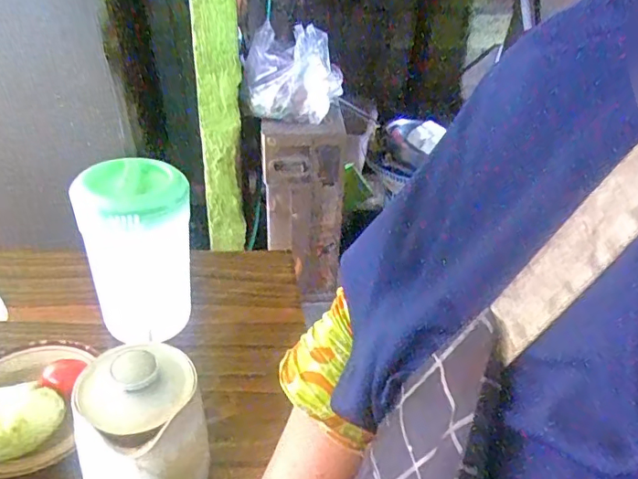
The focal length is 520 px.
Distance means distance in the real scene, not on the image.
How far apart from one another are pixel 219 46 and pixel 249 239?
2.347ft

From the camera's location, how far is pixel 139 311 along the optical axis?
82.9cm

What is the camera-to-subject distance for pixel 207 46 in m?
1.282

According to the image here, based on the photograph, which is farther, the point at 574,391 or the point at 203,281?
the point at 203,281

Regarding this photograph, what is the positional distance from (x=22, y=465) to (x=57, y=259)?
0.438 metres

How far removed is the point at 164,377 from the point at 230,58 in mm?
1035

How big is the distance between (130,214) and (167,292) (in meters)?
0.180

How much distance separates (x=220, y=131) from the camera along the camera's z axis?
58.54 inches

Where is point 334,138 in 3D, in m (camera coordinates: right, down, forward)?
(0.045, -0.304, 1.567)

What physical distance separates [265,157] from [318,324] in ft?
3.424

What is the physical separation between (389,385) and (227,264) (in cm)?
73.0

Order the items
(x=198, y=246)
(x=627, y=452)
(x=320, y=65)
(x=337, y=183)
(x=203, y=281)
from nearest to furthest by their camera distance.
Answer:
1. (x=627, y=452)
2. (x=203, y=281)
3. (x=320, y=65)
4. (x=337, y=183)
5. (x=198, y=246)

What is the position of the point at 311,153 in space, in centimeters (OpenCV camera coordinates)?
(-2.3, -25.3, 152.4)

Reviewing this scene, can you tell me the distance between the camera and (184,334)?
2.777ft

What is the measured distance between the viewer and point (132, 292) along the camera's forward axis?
2.629ft

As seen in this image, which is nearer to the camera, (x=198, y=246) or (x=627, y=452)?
(x=627, y=452)

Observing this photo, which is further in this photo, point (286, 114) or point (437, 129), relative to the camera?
point (437, 129)

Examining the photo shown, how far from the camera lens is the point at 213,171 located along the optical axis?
5.116ft

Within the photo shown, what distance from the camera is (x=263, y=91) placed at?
1.390m

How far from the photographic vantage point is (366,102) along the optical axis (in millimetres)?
1635

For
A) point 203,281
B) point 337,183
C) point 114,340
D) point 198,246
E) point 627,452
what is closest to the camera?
point 627,452

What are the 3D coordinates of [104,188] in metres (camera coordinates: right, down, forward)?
(-0.291, -0.069, 0.706)

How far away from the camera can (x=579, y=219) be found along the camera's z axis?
20.6cm
